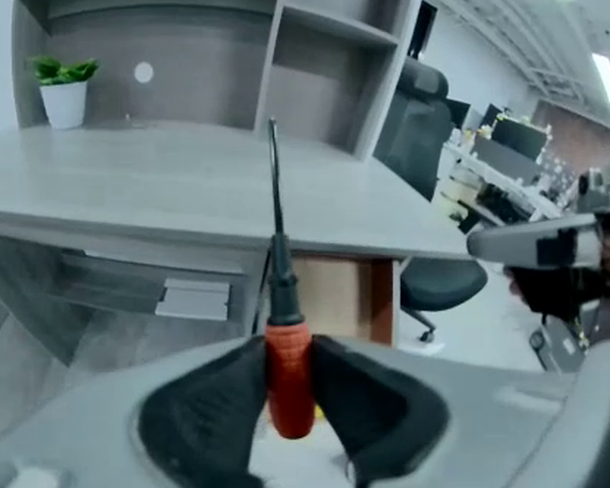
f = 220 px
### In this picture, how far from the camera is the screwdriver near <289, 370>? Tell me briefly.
Maybe 99 millimeters.

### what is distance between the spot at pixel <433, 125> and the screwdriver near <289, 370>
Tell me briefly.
Roughly 1190 millimeters in a straight line.

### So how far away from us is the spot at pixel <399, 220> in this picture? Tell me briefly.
Approximately 315 millimeters.

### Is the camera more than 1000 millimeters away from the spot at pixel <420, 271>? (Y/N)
N

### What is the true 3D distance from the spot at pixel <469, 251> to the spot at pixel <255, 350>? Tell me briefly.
My estimate is 199 millimeters.

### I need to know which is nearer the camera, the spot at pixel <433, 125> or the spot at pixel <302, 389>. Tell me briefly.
The nearer one is the spot at pixel <302, 389>.

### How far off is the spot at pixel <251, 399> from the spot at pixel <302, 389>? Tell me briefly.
Just about 26 millimeters.

